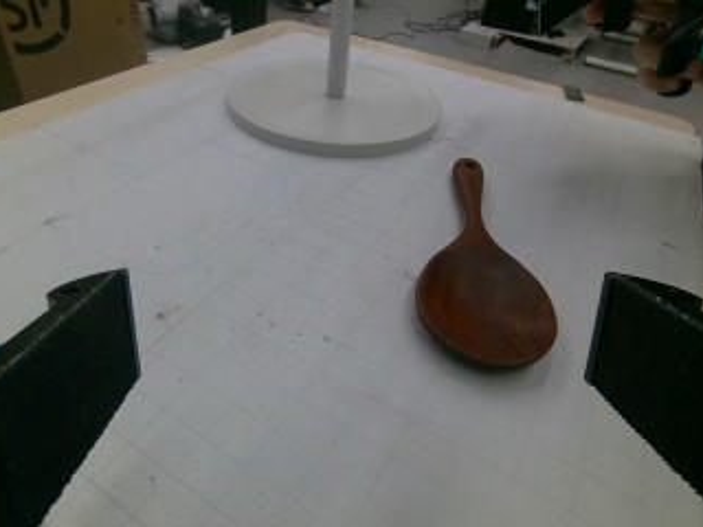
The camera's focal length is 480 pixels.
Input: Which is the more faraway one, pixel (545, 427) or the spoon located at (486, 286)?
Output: The spoon located at (486, 286).
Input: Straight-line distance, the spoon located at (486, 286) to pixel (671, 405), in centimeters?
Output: 20.5 centimeters.
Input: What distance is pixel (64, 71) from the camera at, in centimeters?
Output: 144.6 centimeters.
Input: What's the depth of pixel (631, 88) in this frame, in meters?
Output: 2.362 meters.
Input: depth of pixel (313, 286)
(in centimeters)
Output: 27.9 centimeters.
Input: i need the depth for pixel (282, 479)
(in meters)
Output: 0.190 meters.
